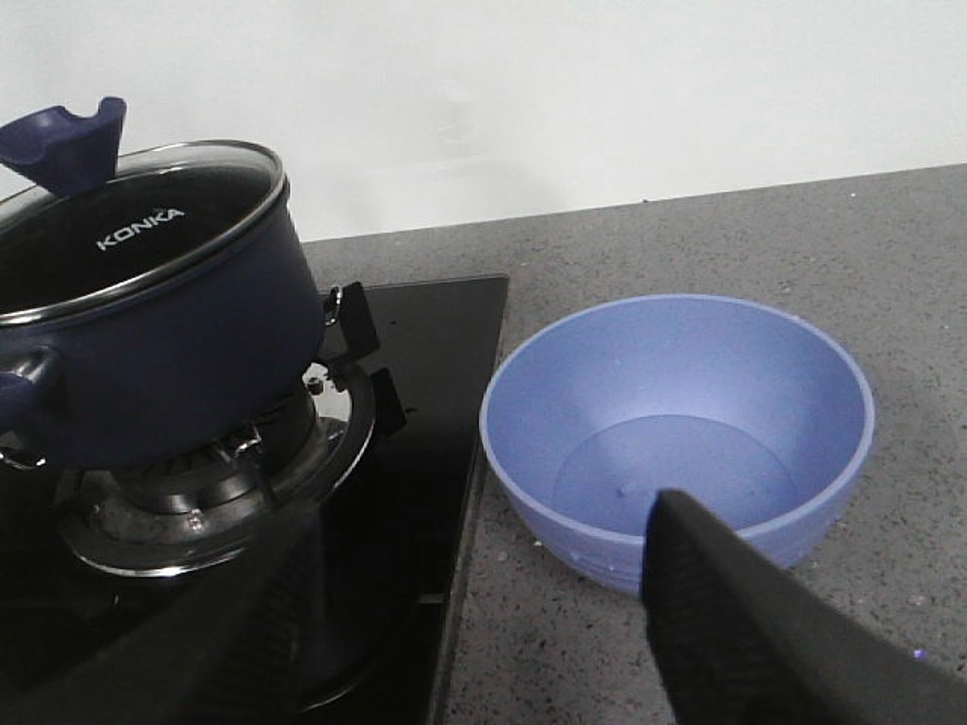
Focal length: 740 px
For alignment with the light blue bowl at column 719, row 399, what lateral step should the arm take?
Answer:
118 mm right
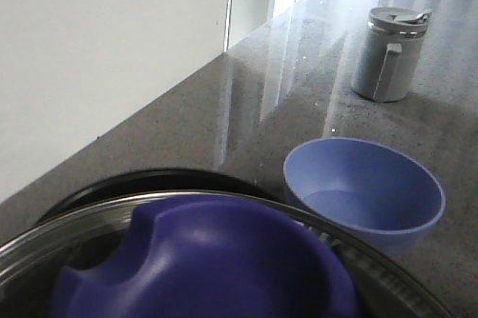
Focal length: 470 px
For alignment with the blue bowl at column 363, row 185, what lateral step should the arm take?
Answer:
182 mm right
